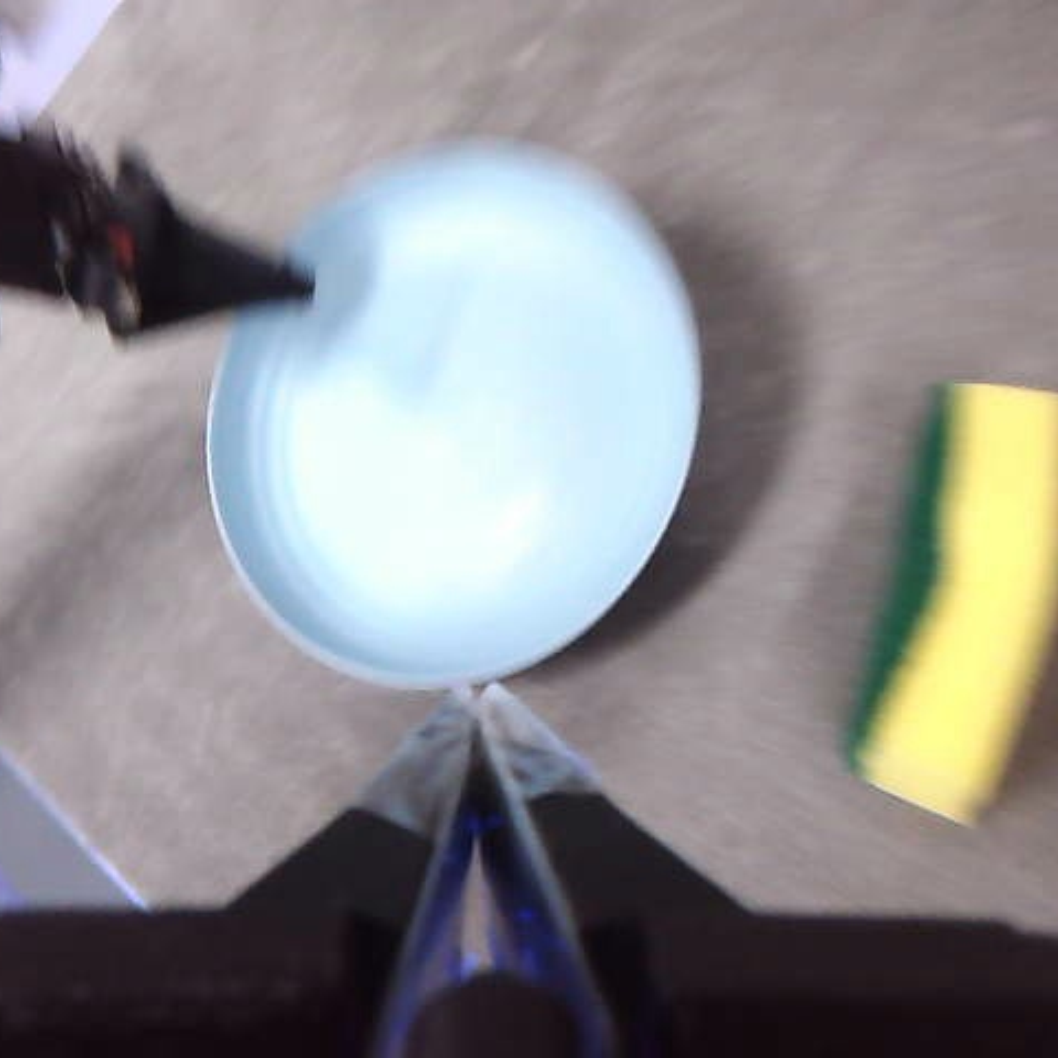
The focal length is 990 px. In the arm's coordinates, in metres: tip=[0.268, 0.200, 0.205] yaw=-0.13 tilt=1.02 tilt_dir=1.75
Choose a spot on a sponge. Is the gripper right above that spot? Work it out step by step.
Sponge: pixel (962, 638)
Spot straight below the gripper: (771, 959)
Offset right in the picture ≈ 0.066 m
Offset up in the picture ≈ 0.056 m
Picture right, in the arm's axes = (cos(yaw), sin(yaw)) = (cos(-0.13), sin(-0.13)) = (0.992, -0.130)
Picture up, in the arm's axes = (-sin(yaw), cos(yaw)) = (0.130, 0.992)
Move = offset right * picture right + offset up * picture up = 0.066 * (0.992, -0.130) + 0.056 * (0.130, 0.992) = (0.073, 0.047) m
Target = tip + move = (0.268, 0.200) + (0.073, 0.047) = (0.341, 0.247) m
Length of the move = sqrt(0.073^2 + 0.047^2) = 0.087 m
Lined up (within 0.02 m)? 0.087 >= 0.02, so no
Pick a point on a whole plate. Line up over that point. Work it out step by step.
Whole plate: pixel (448, 441)
Spot straight below the gripper: (771, 959)
Offset right in the picture ≈ -0.093 m
Offset up in the picture ≈ 0.195 m
Picture right, in the arm's axes = (cos(yaw), sin(yaw)) = (cos(-0.13), sin(-0.13)) = (0.992, -0.130)
Picture up, in the arm's axes = (-sin(yaw), cos(yaw)) = (0.130, 0.992)
Move = offset right * picture right + offset up * picture up = -0.093 * (0.992, -0.130) + 0.195 * (0.130, 0.992) = (-0.067, 0.206) m
Target = tip + move = (0.268, 0.200) + (-0.067, 0.206) = (0.201, 0.406) m
Length of the move = sqrt((-0.067)^2 + 0.206^2) = 0.217 m
Lined up before the move (within 0.02 m)? 0.217 >= 0.02, so no
